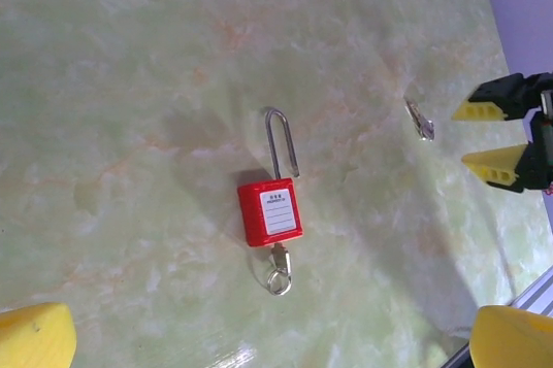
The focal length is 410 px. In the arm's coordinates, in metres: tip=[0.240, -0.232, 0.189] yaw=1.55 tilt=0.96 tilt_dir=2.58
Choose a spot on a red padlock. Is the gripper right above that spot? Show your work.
Red padlock: pixel (269, 213)
Spot straight below the gripper: (91, 287)
Error right in the picture ≈ 0.110 m
Error up in the picture ≈ 0.051 m
Picture right, in the arm's axes = (cos(yaw), sin(yaw)) = (cos(1.55), sin(1.55)) = (0.021, 1.000)
Picture up, in the arm's axes = (-sin(yaw), cos(yaw)) = (-1.000, 0.021)
Move = error right · picture right + error up · picture up = 0.110 · (0.021, 1.000) + 0.051 · (-1.000, 0.021) = (-0.049, 0.111) m
Goal = tip + move = (0.240, -0.232) + (-0.049, 0.111) = (0.191, -0.121) m
Length of the move = √((-0.049)² + 0.111²) = 0.121 m
Lined up (within 0.02 m)? 0.121 ≥ 0.02, so no
